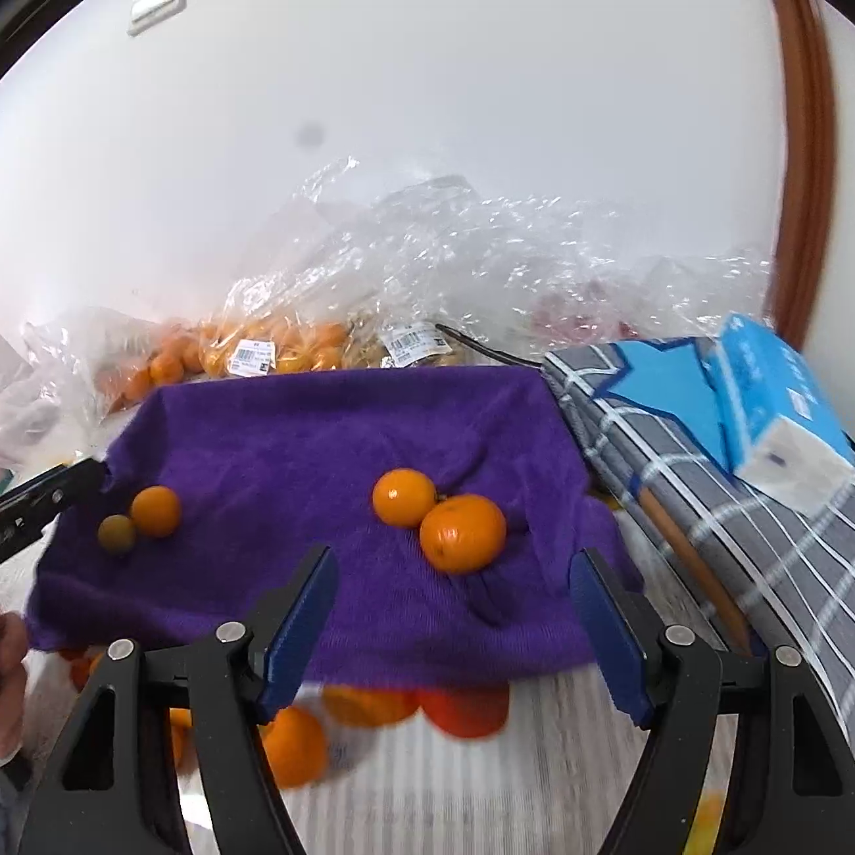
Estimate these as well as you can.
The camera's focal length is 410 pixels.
Given the orange at (462,533) and the blue star, return the one farther from the camera. Reply in plain English. Answer: Between the orange at (462,533) and the blue star, the greater distance from the camera belongs to the blue star.
The orange at (462,533): how wide? Answer in mm. Reply in plain English. Answer: The estimated width of the orange at (462,533) is 41 mm.
Estimate how far the blue star at (659,378) lies from the purple towel at (272,464) in the physical scene. Answer in mm. Reply in plain English. Answer: In the real scene, the purple towel at (272,464) and the blue star at (659,378) are separated by 283 mm, point to point.
